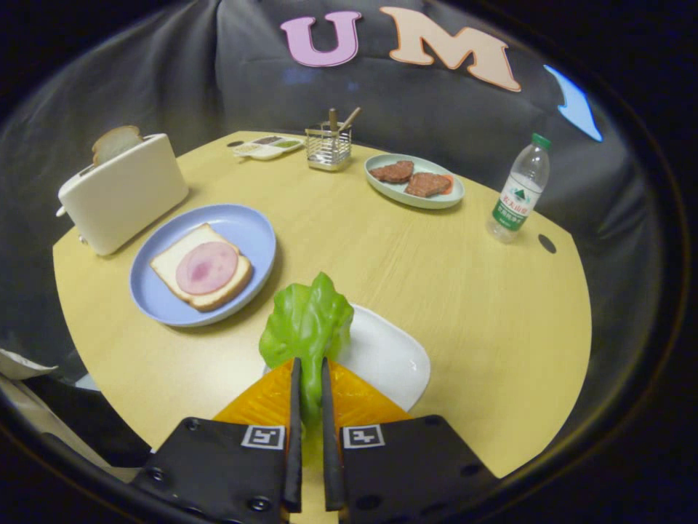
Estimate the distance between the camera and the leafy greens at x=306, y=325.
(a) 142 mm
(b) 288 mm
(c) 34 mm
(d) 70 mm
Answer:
a
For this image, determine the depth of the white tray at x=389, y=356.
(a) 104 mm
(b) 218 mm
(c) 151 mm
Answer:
b
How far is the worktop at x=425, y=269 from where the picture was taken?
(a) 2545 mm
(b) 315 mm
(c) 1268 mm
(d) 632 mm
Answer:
b
